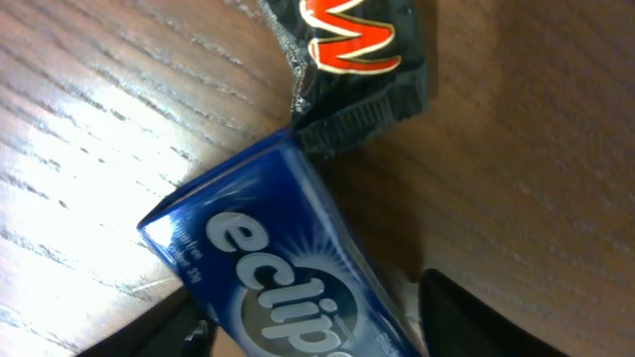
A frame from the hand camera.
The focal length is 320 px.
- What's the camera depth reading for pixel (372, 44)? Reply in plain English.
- About 6.5 centimetres.
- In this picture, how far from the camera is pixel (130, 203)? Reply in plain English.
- I'd estimate 8.7 centimetres.
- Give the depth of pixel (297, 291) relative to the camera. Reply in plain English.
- Depth: 7.3 centimetres.
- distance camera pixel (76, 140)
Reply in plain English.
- 8.1 centimetres, roughly.
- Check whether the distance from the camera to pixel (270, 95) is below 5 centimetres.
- no
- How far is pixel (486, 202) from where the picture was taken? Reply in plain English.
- 9.1 centimetres or so.
